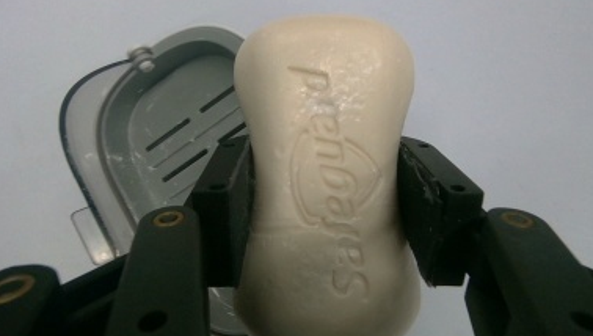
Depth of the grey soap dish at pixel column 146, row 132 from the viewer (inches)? 6 in or so.
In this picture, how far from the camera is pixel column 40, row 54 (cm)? Somewhere near 18 cm.
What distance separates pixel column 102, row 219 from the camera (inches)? Pixel column 102, row 219 sits about 5 in away.
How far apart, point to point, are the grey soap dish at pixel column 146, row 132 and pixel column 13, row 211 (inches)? Roughly 3 in.
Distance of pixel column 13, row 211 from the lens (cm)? Depth: 17 cm.
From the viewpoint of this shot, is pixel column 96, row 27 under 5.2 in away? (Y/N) N
